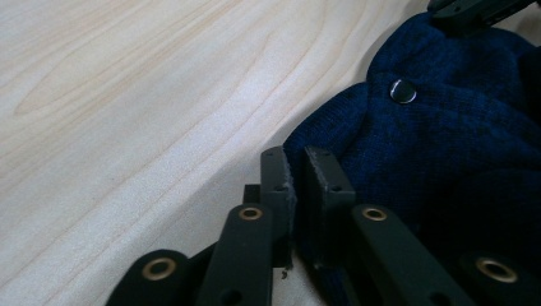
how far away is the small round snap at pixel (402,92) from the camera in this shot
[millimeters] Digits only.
108

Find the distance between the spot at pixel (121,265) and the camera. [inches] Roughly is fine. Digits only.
4

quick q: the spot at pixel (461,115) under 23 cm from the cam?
yes

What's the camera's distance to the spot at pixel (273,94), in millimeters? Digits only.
136

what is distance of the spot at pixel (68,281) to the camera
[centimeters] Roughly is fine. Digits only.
9

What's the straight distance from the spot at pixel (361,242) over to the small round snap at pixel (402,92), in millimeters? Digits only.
71

